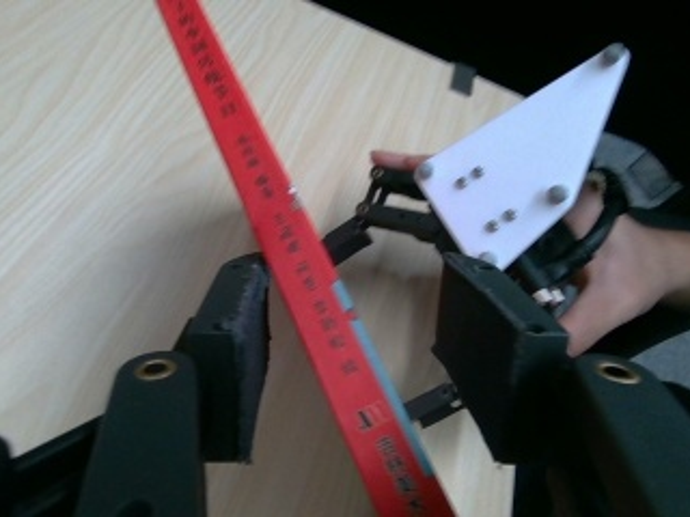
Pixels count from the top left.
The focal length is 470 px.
Prompt: Give me the depth of the surface at <274, 302>.
Response: 271 millimeters from the camera.

Prompt: Guess how far the surface at <568, 93> is from the lens.
Response: Roughly 185 millimeters from the viewpoint.

Prompt: I'd like to know which is nearer the camera: the surface at <615, 306> or the surface at <141, 44>.
Response: That's the surface at <615, 306>.

Prompt: Depth of the surface at <78, 350> from the viewer?
Response: 223 millimeters.

Prompt: i need the depth for the surface at <76, 311>
Response: Somewhere near 232 millimeters.

Prompt: Checking: how far is the surface at <141, 281> from my camera right now?
Response: 252 millimeters from the camera.

Prompt: Distance from the surface at <141, 281> to the surface at <141, 44>?
Response: Estimated: 215 millimeters.

